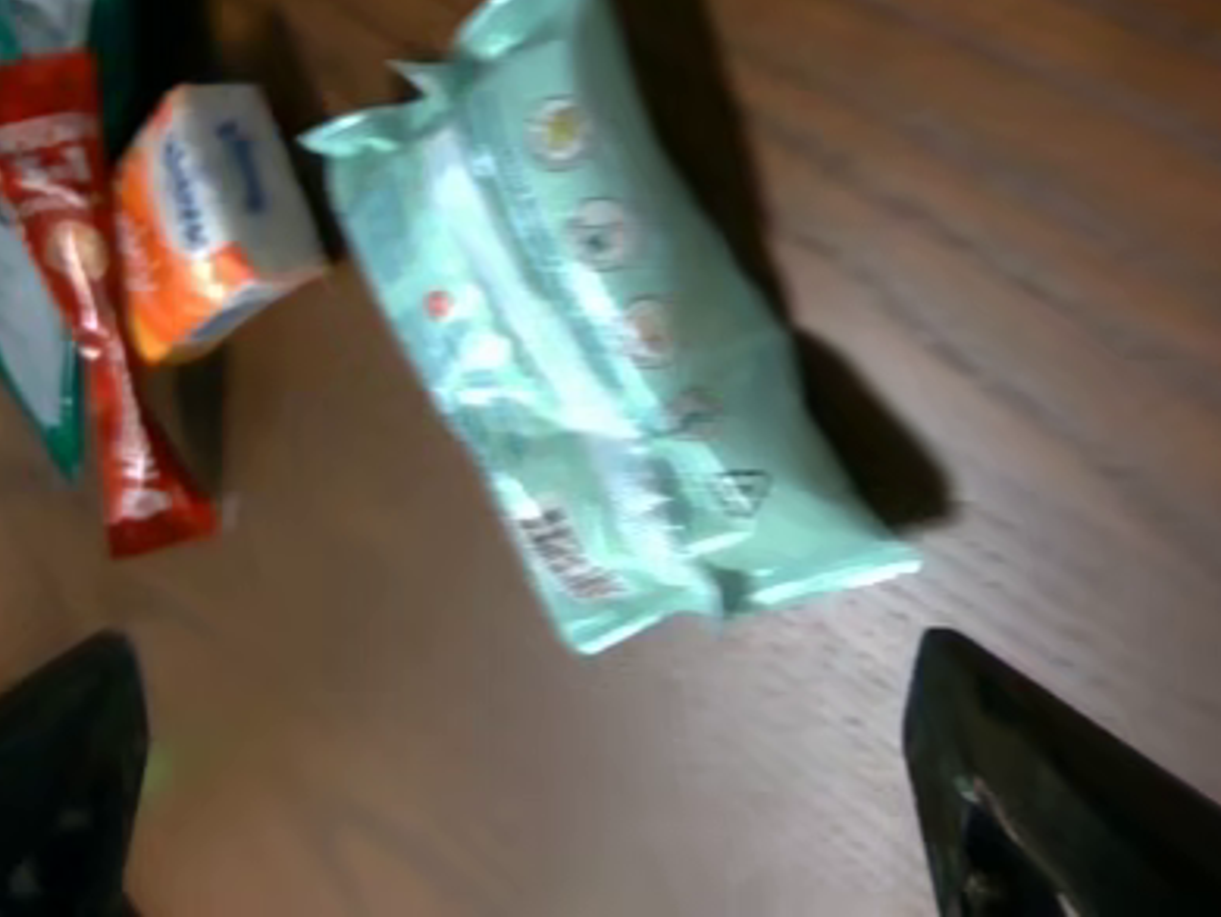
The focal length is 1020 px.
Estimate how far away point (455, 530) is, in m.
0.261
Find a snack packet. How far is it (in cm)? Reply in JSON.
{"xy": [32, 98], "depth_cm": 25.1}
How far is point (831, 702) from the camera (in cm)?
20.5
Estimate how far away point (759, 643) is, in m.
0.212
